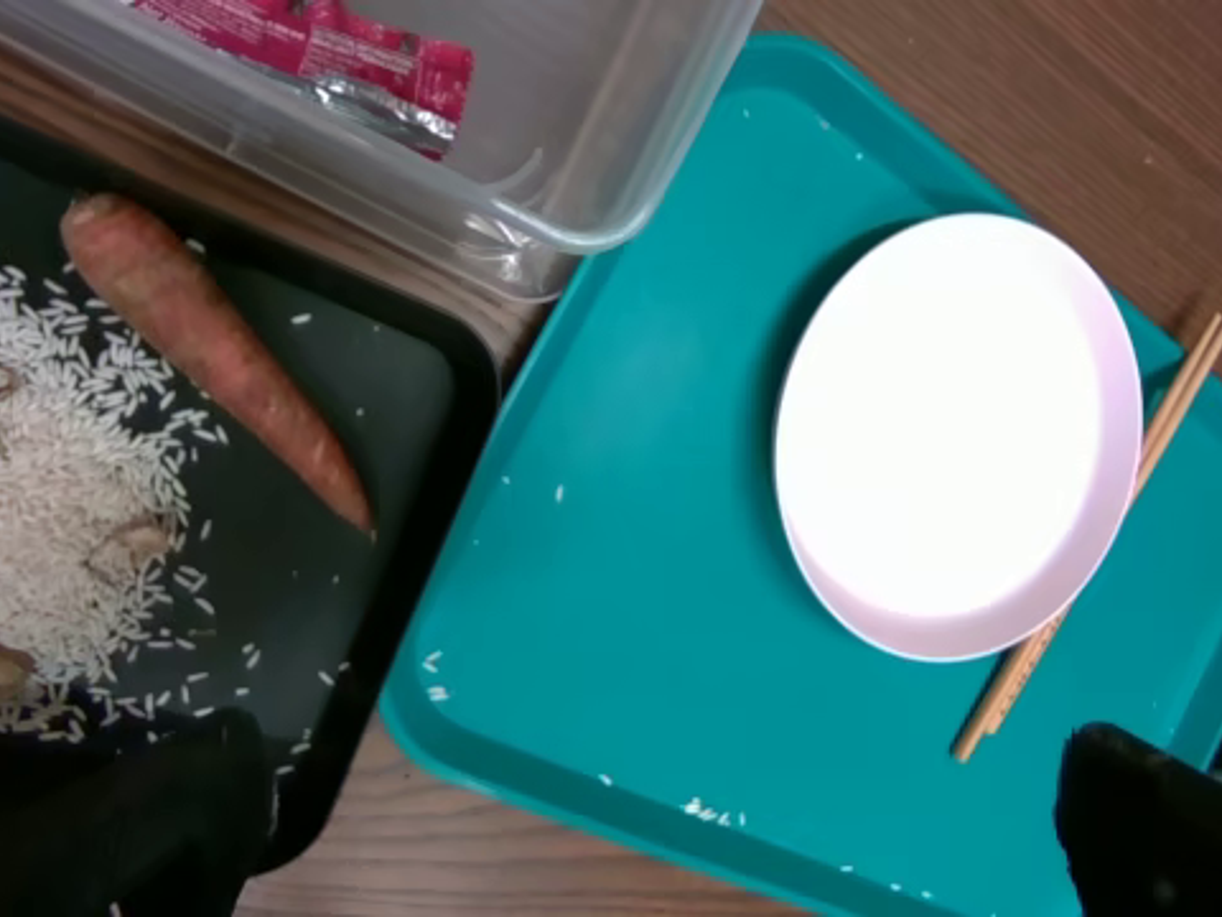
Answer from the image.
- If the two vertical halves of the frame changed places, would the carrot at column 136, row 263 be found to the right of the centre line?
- Yes
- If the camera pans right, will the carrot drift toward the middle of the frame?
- No
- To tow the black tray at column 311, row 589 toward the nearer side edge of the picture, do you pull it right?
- No
